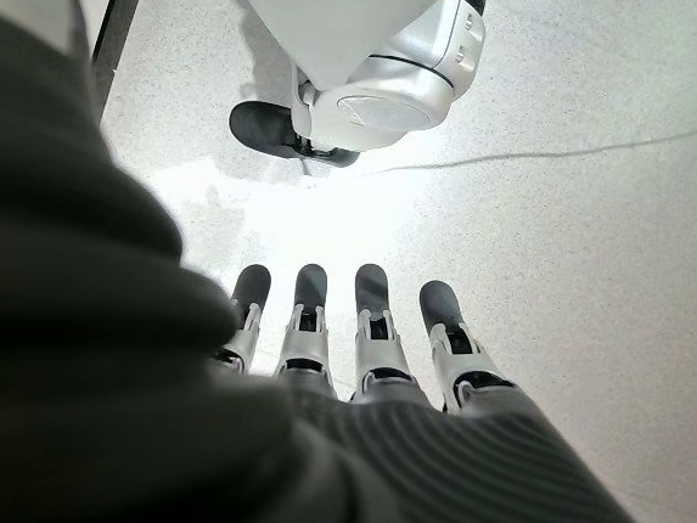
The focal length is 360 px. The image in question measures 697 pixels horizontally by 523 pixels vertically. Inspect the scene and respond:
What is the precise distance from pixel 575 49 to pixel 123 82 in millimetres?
655

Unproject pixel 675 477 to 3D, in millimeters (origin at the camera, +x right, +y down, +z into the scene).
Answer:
(642, 426, 756)

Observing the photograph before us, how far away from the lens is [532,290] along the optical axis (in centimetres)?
63.2

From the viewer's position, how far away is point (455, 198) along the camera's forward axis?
591mm

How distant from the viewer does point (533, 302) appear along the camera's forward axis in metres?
0.64

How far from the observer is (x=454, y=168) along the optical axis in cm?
58.1

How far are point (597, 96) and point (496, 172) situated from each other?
183mm

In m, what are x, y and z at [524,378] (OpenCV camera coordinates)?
(0.304, 0.205, 0.664)

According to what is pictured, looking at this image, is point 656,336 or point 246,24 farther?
point 656,336

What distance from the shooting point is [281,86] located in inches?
20.13

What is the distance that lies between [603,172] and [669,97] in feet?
0.49

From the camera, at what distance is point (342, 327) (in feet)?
1.97

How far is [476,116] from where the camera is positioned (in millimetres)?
572

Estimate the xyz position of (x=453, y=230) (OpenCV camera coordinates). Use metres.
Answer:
(0.164, -0.049, 0.599)

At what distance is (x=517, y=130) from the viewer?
586 millimetres

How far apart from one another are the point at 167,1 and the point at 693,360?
1034 mm

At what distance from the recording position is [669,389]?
708 mm

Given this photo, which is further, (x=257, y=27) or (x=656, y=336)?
(x=656, y=336)

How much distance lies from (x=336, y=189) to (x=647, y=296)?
1.815ft

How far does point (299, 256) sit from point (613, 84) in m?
0.54
